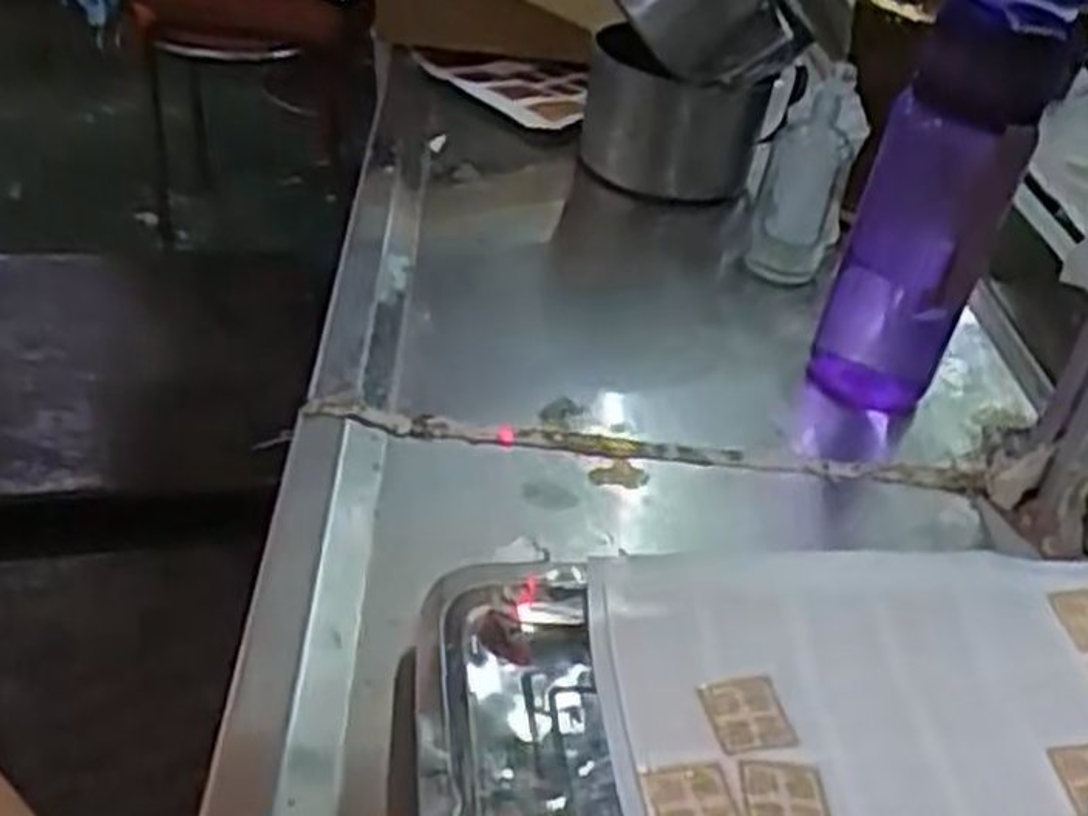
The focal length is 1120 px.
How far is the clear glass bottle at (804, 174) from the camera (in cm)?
71.2
